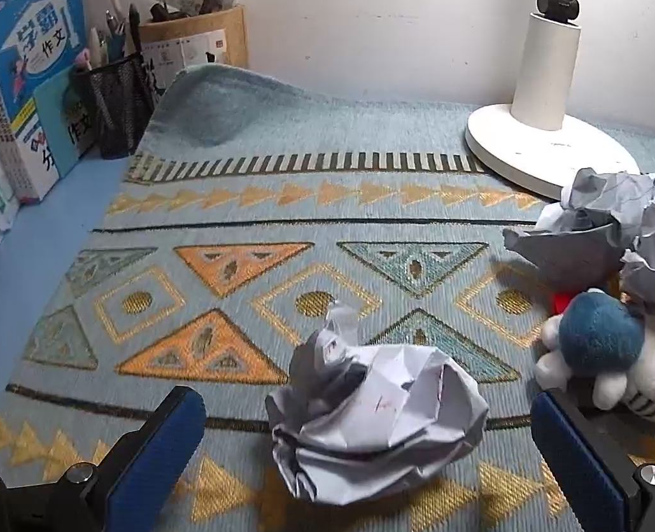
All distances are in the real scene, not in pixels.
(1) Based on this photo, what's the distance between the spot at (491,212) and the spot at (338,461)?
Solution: 7.5 in
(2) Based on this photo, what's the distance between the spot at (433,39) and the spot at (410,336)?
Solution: 11.6 in
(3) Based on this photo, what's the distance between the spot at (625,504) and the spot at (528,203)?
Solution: 8.8 in
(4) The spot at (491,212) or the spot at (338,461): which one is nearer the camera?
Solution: the spot at (338,461)
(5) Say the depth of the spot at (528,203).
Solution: 9.4 in
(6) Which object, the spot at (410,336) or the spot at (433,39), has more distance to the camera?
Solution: the spot at (433,39)
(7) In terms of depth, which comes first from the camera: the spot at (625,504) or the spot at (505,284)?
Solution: the spot at (625,504)
